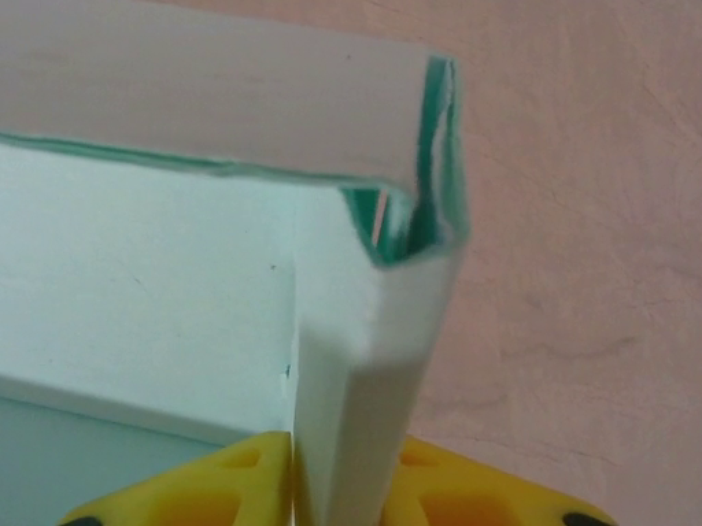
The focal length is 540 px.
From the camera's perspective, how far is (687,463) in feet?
1.064

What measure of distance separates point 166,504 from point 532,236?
26.0 cm

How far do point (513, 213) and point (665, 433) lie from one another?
16.0 cm

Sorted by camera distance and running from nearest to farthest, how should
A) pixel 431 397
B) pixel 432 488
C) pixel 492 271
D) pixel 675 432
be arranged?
pixel 432 488 < pixel 431 397 < pixel 492 271 < pixel 675 432

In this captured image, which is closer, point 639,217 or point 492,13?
point 492,13

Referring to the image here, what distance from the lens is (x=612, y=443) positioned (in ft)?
0.991

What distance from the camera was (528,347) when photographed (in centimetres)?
28.6

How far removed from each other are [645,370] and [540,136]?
0.484ft

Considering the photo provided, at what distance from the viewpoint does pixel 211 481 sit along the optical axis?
0.237 ft

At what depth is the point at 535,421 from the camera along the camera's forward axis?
11.12 inches

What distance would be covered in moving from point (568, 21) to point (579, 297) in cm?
16.4

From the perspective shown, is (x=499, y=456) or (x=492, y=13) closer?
(x=499, y=456)

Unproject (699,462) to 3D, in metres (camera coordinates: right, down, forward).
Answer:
(0.206, 0.118, 0.329)

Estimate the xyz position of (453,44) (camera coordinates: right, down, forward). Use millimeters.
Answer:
(54, -116, 286)

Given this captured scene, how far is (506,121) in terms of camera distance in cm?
29.5

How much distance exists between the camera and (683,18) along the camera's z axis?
1.206ft

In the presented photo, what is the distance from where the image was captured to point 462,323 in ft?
0.887

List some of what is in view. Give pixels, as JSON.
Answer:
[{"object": "paper box", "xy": [95, 282]}]
